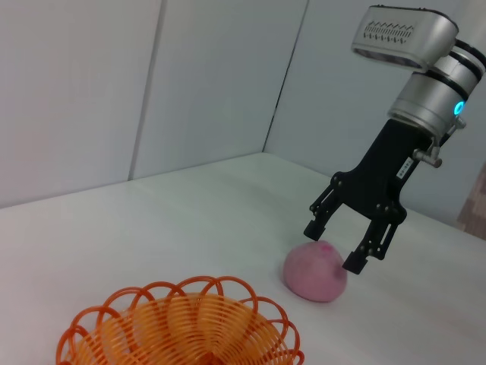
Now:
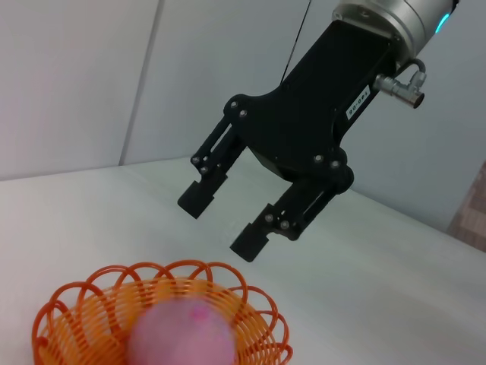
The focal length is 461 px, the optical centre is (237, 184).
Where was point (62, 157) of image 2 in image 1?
[72, 177]
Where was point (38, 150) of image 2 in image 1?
[49, 173]
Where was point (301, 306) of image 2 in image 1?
[311, 310]
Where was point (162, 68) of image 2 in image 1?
[163, 84]
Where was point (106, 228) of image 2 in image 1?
[119, 245]
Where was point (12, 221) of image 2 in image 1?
[28, 244]
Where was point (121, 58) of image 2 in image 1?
[123, 78]
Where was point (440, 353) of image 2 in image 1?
[451, 350]
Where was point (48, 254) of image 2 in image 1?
[64, 274]
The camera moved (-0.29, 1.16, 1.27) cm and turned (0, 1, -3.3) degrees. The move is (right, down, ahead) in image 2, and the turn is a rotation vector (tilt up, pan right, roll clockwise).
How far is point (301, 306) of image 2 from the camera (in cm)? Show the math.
Match in image 1: (311, 310)
Lens distortion: small
Without the rotation = (311, 310) rotated by (0, -1, 3.3) degrees = (295, 313)
Shift in y = 313 − 306 = 7 px, too small to triangulate
Depth by eye ≈ 43.5 cm
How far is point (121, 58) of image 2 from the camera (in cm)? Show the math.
Match in image 1: (123, 78)
Lens distortion: small
Without the rotation = (123, 78) rotated by (0, -1, 3.3) degrees = (121, 71)
Shift in y = 71 − 58 = 13 px
Pixels from centre = 71 − 184 = -113 px
Depth = (focal length × move down − pixels from centre × move ahead) ÷ shift = (461 × 1.16 − (-113) × 1.27) ÷ 13 = (534.76 − (-143.51)) ÷ 13 = 678.27 ÷ 13 = 52.2 cm
